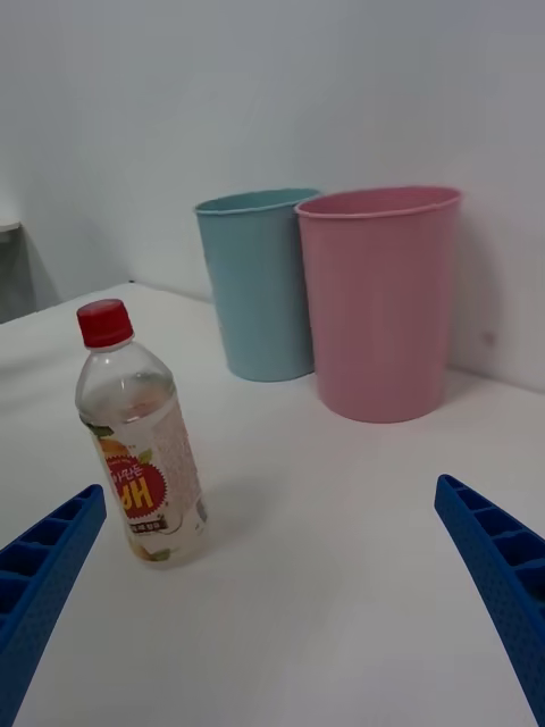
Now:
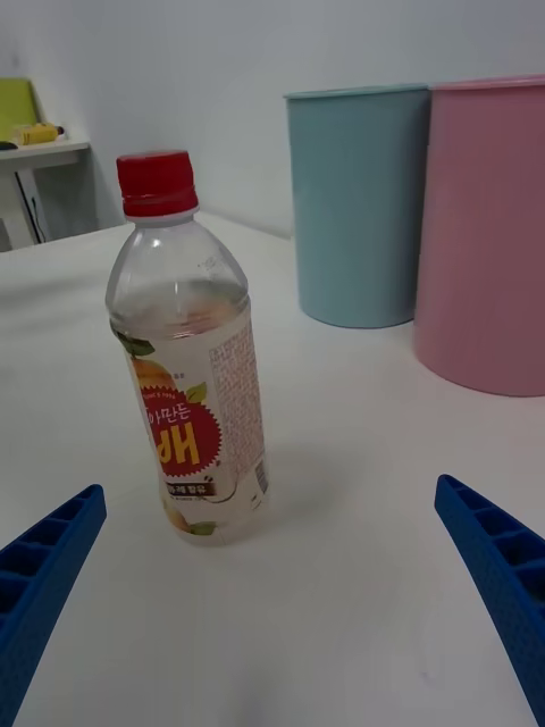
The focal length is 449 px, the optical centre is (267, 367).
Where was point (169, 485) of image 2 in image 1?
[132, 526]
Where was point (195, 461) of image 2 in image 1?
[150, 505]
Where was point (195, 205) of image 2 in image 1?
[132, 333]
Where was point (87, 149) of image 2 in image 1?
[19, 229]
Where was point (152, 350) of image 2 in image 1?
[112, 432]
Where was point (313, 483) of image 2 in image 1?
[243, 510]
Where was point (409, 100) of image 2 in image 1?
[284, 213]
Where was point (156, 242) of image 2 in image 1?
[107, 361]
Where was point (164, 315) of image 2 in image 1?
[117, 408]
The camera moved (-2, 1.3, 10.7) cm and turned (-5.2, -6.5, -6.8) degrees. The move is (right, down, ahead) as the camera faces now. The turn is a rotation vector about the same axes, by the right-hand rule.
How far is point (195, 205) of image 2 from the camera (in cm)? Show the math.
Same point in image 1: (132, 333)
Lens distortion: small
Corrected for the turn = (132, 333) rotated by (5.2, 6.5, 6.8) degrees = (192, 281)
Disparity in y = 281 - 205 = 76 px
Pixels from centre = 281 - 367 = -86 px
Depth = (focal length * move down - pixels from centre * move ahead) / disparity = (449 * 1.3 - (-86) * 10.7) / 76 = (583.7 - (-920.2)) / 76 = 1503.9 / 76 = 19.8 cm
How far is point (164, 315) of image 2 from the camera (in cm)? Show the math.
Same point in image 1: (117, 408)
Lens distortion: small
Corrected for the turn = (117, 408) rotated by (5.2, 6.5, 6.8) degrees = (171, 352)
Disparity in y = 352 - 315 = 37 px
Pixels from centre = 352 - 367 = -15 px
Depth = (focal length * move down - pixels from centre * move ahead) / disparity = (449 * 1.3 - (-15) * 10.7) / 37 = (583.7 - (-160.5)) / 37 = 744.2 / 37 = 20.1 cm
